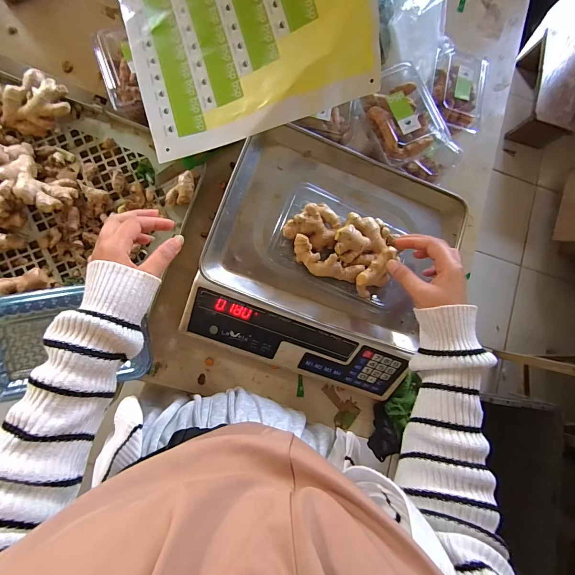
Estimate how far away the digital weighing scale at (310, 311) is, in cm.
47.4
